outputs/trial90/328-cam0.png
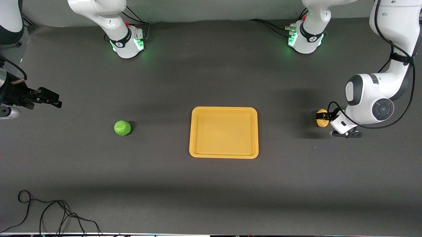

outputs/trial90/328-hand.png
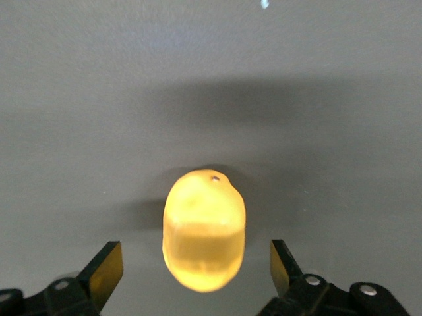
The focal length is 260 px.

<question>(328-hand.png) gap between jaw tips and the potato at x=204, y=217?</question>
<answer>1 in</answer>
